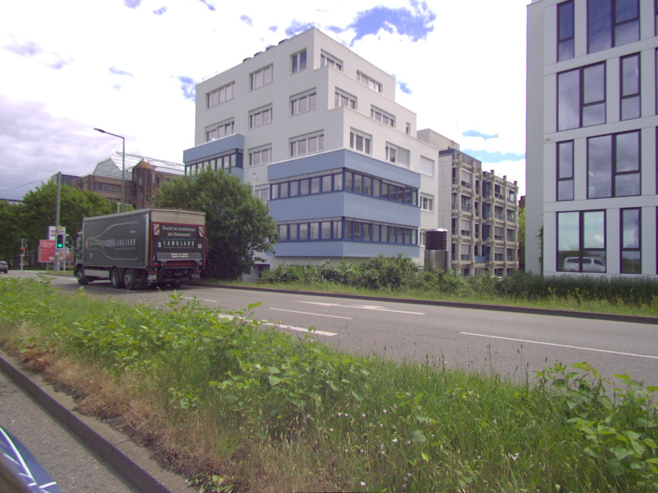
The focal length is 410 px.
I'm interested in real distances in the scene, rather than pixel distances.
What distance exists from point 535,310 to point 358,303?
16.4ft

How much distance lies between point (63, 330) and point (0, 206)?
3287 inches

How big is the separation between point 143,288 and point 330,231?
64.2 feet

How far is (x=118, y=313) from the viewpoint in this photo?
7.60m

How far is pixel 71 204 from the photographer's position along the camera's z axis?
6658cm

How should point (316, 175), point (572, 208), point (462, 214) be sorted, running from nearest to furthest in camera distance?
1. point (572, 208)
2. point (316, 175)
3. point (462, 214)

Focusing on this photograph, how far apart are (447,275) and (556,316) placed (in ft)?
35.5

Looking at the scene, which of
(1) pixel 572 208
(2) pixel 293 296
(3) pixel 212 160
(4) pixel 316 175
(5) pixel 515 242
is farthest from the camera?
(5) pixel 515 242

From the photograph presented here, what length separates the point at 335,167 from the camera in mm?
31364

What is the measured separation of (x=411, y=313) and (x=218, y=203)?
44.3 feet

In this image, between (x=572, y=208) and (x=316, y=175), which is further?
(x=316, y=175)

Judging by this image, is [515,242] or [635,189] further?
[515,242]

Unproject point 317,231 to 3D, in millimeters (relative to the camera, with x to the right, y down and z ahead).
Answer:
(-953, -1232, 34037)

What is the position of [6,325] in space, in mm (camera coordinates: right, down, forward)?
(-5201, 1233, 6762)

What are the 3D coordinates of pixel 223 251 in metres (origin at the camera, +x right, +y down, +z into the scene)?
(-5.31, 0.23, 20.85)

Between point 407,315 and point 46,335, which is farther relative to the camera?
point 407,315

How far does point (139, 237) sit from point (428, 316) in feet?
43.0

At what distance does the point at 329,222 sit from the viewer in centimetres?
3176

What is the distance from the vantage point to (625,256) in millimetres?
18912

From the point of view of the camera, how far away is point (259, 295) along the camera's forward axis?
1621cm

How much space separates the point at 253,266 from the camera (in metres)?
22.3

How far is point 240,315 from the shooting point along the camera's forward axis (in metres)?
10.4

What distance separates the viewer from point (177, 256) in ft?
55.4
